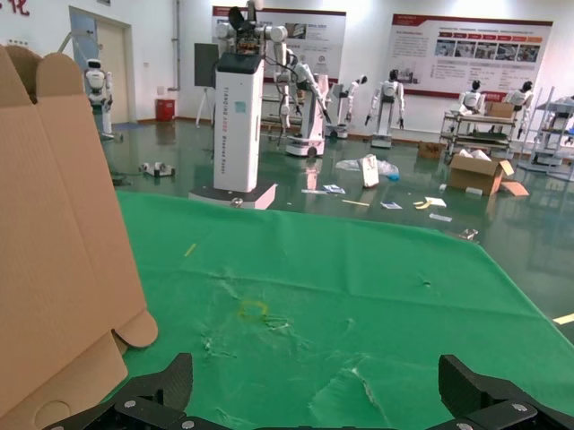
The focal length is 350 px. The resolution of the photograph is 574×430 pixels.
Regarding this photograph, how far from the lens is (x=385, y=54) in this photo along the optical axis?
5.726 metres

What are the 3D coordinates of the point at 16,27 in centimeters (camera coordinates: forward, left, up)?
(394.2, 308.5, 215.4)

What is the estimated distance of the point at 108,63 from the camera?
199.75 inches

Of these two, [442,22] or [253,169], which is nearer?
[253,169]

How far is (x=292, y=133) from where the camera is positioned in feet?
17.993

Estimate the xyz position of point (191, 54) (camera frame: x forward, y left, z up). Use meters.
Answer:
(5.905, 1.648, 2.760)

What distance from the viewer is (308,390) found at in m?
0.350

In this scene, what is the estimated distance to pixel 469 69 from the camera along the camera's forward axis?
18.289 feet

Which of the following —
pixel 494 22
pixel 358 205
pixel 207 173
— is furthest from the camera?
pixel 494 22

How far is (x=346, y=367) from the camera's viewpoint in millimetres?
384

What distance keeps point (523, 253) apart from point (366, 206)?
1.296m

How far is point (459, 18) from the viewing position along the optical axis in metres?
5.396

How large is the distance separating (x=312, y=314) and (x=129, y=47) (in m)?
6.041

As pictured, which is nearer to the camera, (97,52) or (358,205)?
(358,205)

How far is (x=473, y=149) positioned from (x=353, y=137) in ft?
6.766

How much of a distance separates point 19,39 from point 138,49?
1.717m

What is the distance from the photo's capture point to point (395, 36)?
562.5 centimetres

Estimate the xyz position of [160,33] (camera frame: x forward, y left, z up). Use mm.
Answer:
(5672, 2084, 2994)

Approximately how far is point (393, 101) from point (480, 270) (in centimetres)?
521.9

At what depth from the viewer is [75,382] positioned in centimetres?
31.9

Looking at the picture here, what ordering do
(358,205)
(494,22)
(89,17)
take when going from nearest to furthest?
(358,205) → (89,17) → (494,22)

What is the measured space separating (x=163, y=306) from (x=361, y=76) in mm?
6096

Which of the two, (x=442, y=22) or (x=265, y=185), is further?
(x=442, y=22)
